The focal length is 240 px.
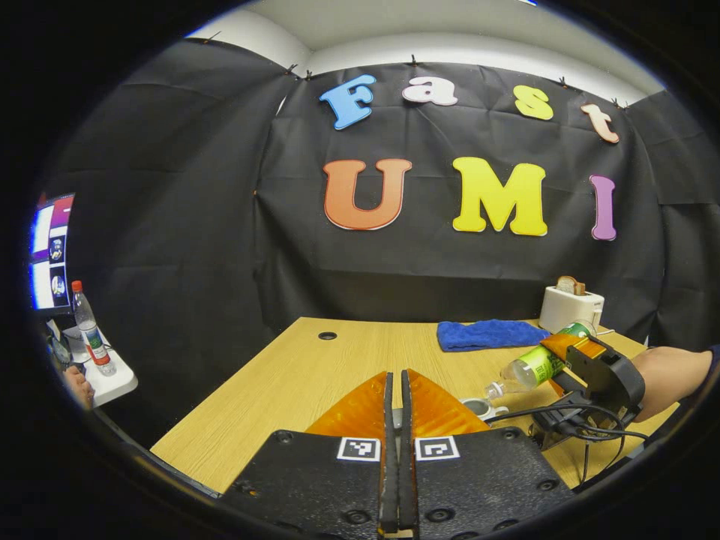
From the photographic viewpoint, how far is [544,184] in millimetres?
602

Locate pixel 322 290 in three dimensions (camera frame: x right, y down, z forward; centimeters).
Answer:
(-13.1, 7.9, 81.1)

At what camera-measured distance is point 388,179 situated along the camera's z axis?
0.762 meters

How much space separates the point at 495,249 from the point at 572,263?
317 mm

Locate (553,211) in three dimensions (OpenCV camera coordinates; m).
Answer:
(0.652, -0.239, 0.599)

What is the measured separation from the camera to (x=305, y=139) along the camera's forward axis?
0.813 metres

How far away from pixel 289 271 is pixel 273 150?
1.837 feet

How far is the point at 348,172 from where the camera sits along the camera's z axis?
2.594ft

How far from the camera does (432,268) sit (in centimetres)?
72.4

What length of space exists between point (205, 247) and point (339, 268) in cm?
45.5

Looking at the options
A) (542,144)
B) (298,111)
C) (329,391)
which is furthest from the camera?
(298,111)

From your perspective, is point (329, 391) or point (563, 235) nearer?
point (329, 391)

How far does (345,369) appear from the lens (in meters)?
0.464

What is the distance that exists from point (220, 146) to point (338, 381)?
880 mm

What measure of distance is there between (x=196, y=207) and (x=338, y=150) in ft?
1.814

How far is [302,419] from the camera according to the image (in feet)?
0.962

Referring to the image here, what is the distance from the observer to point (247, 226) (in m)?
0.788

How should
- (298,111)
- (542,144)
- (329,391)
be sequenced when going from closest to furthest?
(329,391)
(542,144)
(298,111)

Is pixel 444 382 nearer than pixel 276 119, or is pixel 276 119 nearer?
pixel 444 382

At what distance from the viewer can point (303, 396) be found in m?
0.359

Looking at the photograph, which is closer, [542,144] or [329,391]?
[329,391]

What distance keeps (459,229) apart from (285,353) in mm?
645

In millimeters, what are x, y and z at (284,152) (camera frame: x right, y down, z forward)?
(-313, -521, 812)
